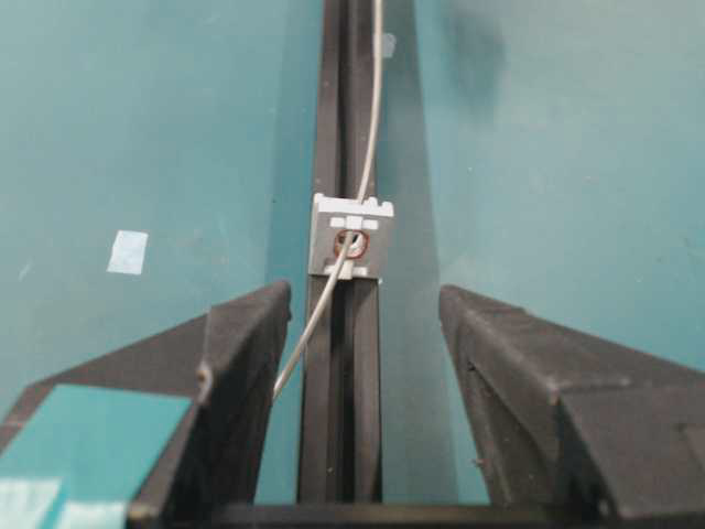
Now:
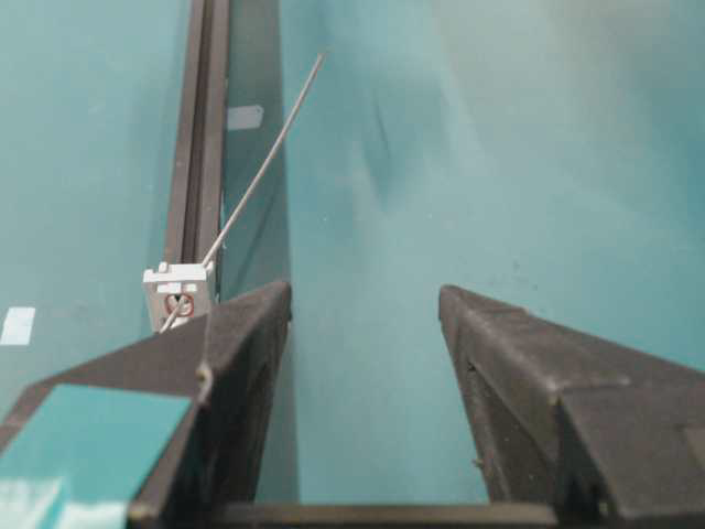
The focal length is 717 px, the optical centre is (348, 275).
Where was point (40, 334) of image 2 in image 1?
[153, 264]
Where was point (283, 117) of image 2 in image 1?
[417, 48]
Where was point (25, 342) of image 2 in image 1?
[137, 271]
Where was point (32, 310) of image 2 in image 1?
[146, 237]
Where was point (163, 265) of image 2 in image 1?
[318, 196]
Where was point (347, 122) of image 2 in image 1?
[489, 61]
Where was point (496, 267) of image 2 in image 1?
[665, 239]
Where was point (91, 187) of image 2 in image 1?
[208, 105]
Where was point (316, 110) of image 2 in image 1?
[455, 45]
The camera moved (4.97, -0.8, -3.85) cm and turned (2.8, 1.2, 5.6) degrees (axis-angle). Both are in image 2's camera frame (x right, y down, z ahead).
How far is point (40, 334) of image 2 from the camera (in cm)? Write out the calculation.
Match in image 1: (153, 264)
Lens distortion: small
With the camera's turn undone = (153, 264) rotated by (-2.8, -1.2, -5.6) degrees = (138, 319)
Disparity in x = 138 − 40 = 98 px
Pixels from centre = 138 − 348 = -210 px
Depth = (focal length × move right − pixels from centre × move ahead) / disparity = (717 × 4.97 − (-210) × (-3.85)) / 98 = (3563.49 − 808.5) / 98 = 2754.99 / 98 = 28.1 cm
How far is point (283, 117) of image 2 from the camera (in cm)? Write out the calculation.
Match in image 1: (417, 48)
Lens distortion: small
With the camera's turn undone = (417, 48) rotated by (-2.8, -1.2, -5.6) degrees = (381, 81)
Disparity in x = 381 − 283 = 98 px
Pixels from centre = 381 − 348 = 33 px
Depth = (focal length × move right − pixels from centre × move ahead) / disparity = (717 × 4.97 − 33 × (-3.85)) / 98 = (3563.49 − (-127.05)) / 98 = 3690.54 / 98 = 37.7 cm
